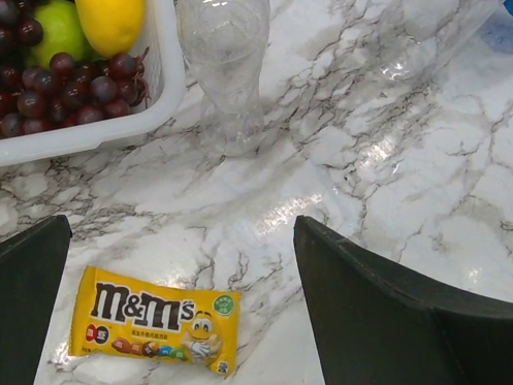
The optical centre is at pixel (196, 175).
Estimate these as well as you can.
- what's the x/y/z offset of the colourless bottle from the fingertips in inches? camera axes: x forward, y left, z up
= (2.5, -0.8, 3.6)
